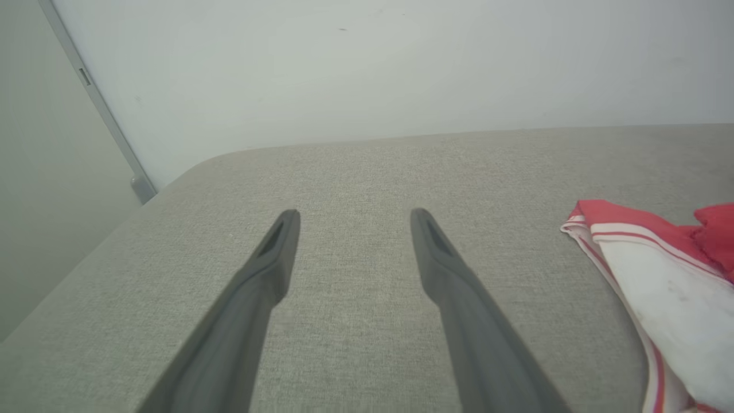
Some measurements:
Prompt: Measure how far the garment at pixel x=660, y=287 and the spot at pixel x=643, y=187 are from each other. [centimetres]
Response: 15.9 cm

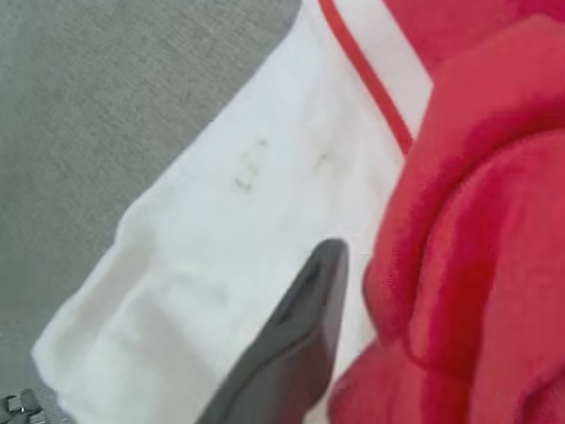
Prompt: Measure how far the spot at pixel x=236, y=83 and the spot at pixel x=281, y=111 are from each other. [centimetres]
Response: 3.1 cm

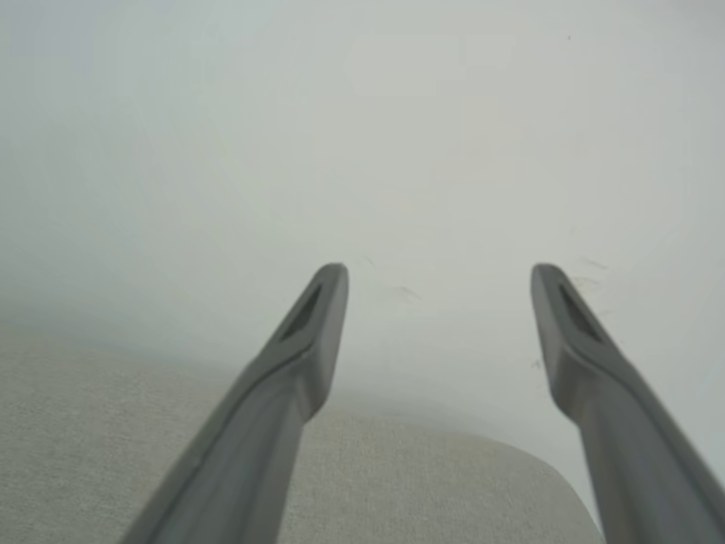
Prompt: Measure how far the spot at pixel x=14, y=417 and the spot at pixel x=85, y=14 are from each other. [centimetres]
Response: 37.3 cm

